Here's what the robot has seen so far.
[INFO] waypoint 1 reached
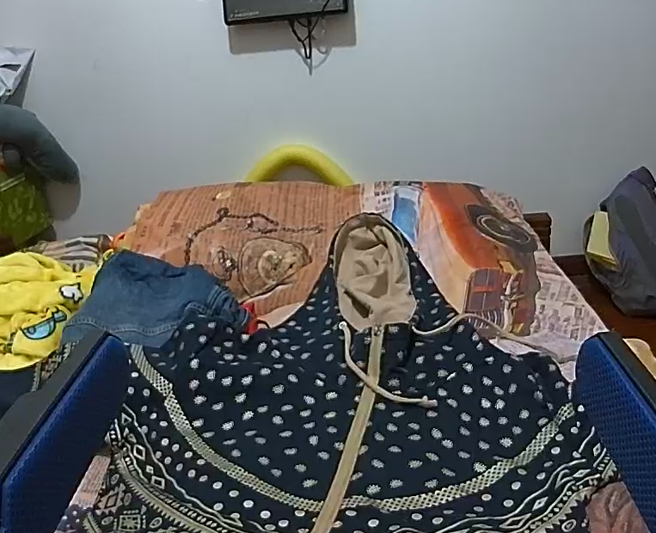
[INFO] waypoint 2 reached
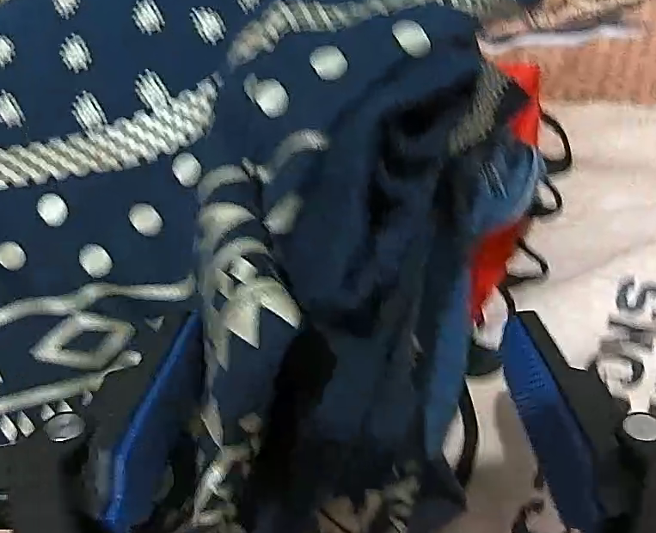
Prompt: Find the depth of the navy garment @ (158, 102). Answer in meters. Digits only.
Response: 0.15

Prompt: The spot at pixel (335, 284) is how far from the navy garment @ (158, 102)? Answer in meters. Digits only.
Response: 0.09

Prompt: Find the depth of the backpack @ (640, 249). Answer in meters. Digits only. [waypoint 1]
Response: 1.47

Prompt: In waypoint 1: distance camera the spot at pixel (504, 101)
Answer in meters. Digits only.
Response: 1.58

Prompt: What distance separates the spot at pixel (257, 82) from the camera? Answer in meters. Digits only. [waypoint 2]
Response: 0.12

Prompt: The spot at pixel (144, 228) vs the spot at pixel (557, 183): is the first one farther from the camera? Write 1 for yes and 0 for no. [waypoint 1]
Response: 0

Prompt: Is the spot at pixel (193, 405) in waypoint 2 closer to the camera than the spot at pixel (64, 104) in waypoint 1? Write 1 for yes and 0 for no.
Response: 1

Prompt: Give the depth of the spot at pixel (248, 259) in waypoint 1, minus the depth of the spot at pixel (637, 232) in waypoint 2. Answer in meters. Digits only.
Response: 0.69

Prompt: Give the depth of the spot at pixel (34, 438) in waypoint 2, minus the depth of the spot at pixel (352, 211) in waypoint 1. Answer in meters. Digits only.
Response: -0.94

